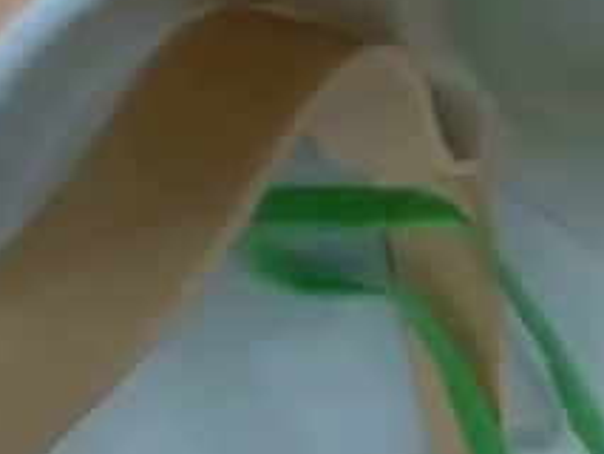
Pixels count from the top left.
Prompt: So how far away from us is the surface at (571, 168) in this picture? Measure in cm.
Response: approx. 14.5 cm

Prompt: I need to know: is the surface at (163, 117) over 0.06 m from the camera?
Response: yes

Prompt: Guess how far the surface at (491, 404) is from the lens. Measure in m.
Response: approx. 0.147 m

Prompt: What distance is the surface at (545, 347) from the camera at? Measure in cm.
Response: approx. 15.1 cm

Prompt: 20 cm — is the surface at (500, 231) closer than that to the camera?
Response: yes

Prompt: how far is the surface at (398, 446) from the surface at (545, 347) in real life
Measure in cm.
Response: approx. 3.0 cm

